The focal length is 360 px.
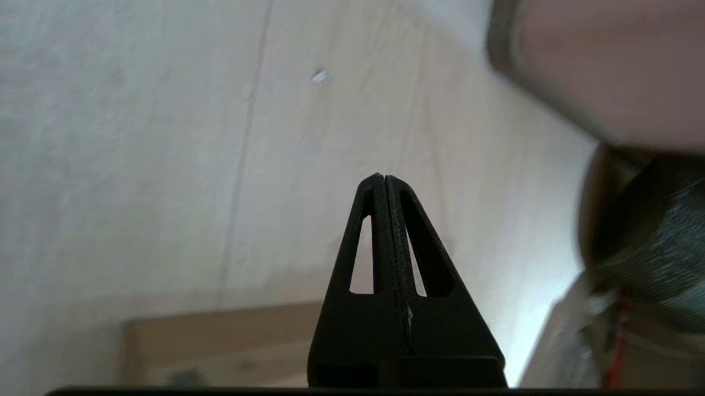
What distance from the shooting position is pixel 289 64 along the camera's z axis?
0.987ft

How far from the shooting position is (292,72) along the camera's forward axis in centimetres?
30.2

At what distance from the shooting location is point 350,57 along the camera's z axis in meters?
0.324

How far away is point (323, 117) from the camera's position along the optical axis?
31.6 cm

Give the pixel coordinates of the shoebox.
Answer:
[221, 341]
